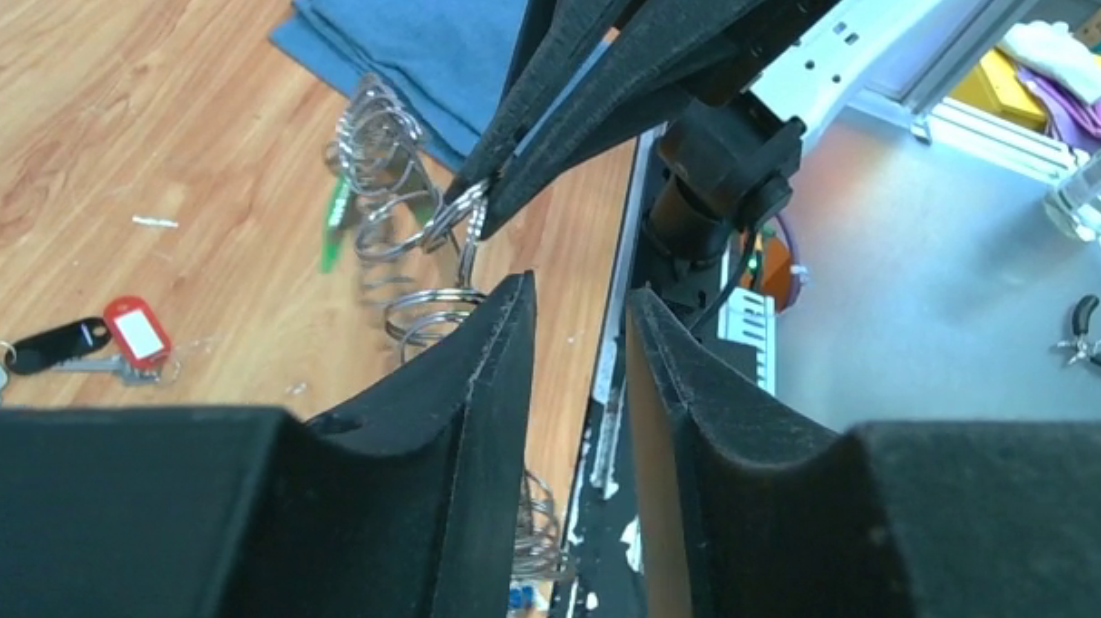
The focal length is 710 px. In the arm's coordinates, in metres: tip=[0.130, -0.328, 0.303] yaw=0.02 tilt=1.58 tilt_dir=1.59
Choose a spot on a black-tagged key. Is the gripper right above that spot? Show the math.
Black-tagged key: at (78, 337)
Where the gripper would land: (427, 590)
Error right in the picture ≈ -0.209 m
Error up in the picture ≈ 0.105 m
Picture right, in the arm's axes = (cos(yaw), sin(yaw)) = (cos(0.02), sin(0.02)) = (1.000, 0.020)
Picture up, in the arm's axes = (-sin(yaw), cos(yaw)) = (-0.020, 1.000)
Move = error right · picture right + error up · picture up = -0.209 · (1.000, 0.020) + 0.105 · (-0.020, 1.000) = (-0.211, 0.101) m
Goal = tip + move = (0.130, -0.328) + (-0.211, 0.101) = (-0.081, -0.227) m
Length of the move = √((-0.211)² + 0.101²) = 0.234 m
Lined up (within 0.02 m)? 0.234 ≥ 0.02, so no
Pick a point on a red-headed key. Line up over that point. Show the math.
Red-headed key: at (142, 341)
Where the gripper would land: (427, 590)
Error right in the picture ≈ -0.178 m
Error up in the picture ≈ 0.109 m
Picture right, in the arm's axes = (cos(yaw), sin(yaw)) = (cos(0.02), sin(0.02)) = (1.000, 0.020)
Picture up, in the arm's axes = (-sin(yaw), cos(yaw)) = (-0.020, 1.000)
Move = error right · picture right + error up · picture up = -0.178 · (1.000, 0.020) + 0.109 · (-0.020, 1.000) = (-0.180, 0.105) m
Goal = tip + move = (0.130, -0.328) + (-0.180, 0.105) = (-0.050, -0.223) m
Length of the move = √((-0.180)² + 0.105²) = 0.208 m
Already lined up (within 0.02 m)? 0.208 ≥ 0.02, so no
